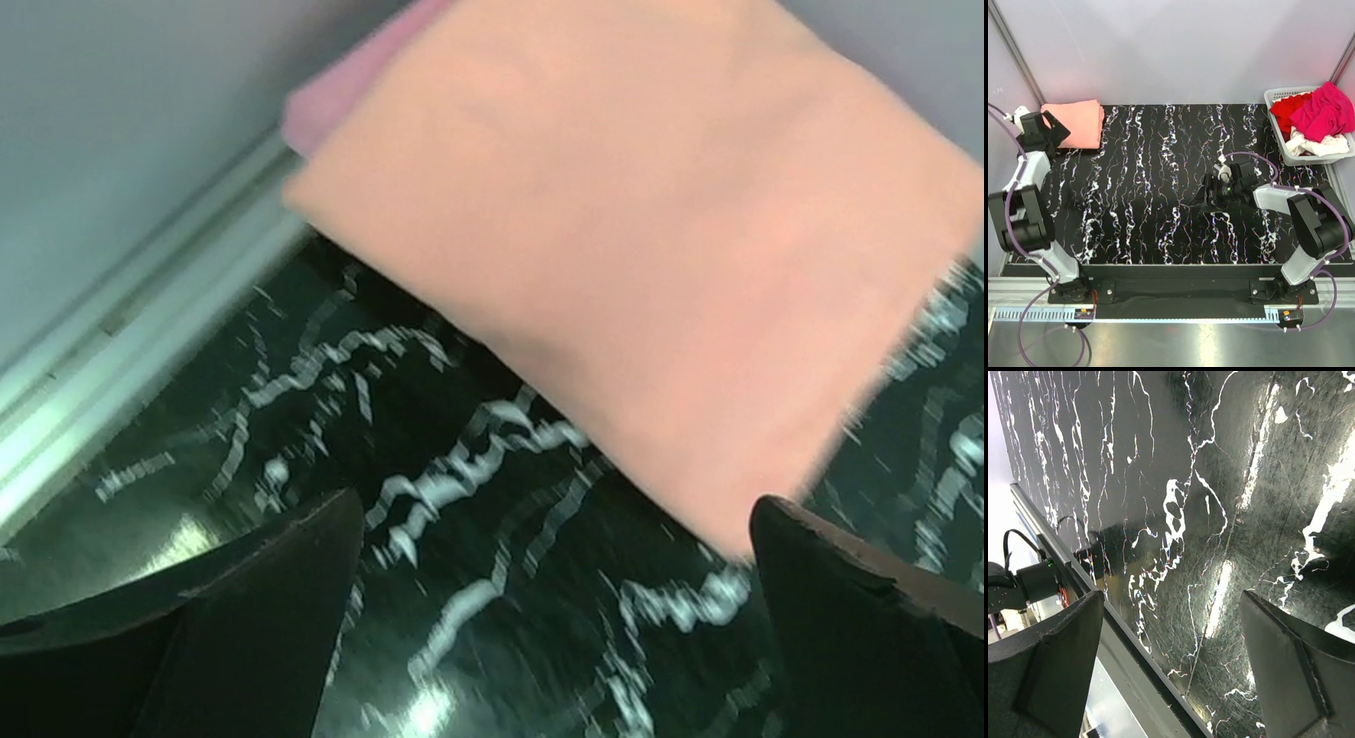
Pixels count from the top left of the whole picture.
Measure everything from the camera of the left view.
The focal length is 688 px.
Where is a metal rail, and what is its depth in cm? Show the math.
Pixel: (123, 351)
Edge pixels: (91, 289), (173, 369)
Size in the image = sqrt((173 - 91)**2 + (369 - 289)**2) = 115 px
True size ~ 4.3 cm
Distance = focal length * true size / size in the image = 688 * 4.3 / 115 = 25.7 cm
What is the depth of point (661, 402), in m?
0.290
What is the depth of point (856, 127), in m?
0.297
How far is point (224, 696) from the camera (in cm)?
9.1
